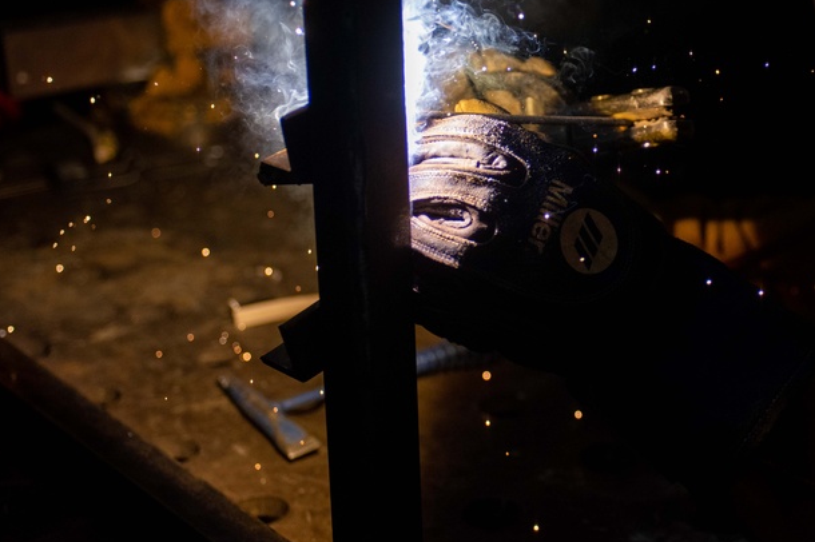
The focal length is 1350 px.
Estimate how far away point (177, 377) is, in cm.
122.1
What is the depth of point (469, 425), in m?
1.149
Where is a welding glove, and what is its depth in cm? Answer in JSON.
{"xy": [597, 295], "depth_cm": 75.5}
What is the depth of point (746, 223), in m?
1.236
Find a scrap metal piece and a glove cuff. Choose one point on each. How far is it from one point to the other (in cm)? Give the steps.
Scrap metal piece: at (270, 419), depth ≈ 113.2 cm
Glove cuff: at (707, 370), depth ≈ 79.6 cm
Gap across the image ≈ 35.3 cm
Depth gap = 113.2 − 79.6 = 33.6 cm
Distance = √(gap across the image² + depth gap²) = √(35.3² + 33.6²) = 48.7 cm
